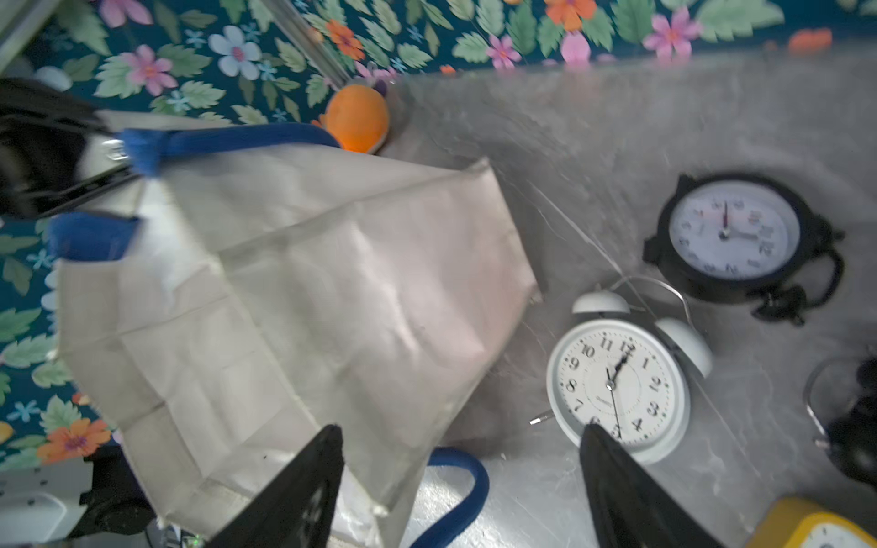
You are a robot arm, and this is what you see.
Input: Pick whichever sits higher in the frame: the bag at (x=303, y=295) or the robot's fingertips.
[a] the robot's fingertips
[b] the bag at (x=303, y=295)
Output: [b] the bag at (x=303, y=295)
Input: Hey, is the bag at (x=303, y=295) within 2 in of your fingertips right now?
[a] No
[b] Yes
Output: [a] No
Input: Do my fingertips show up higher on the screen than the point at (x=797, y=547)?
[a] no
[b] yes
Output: [b] yes
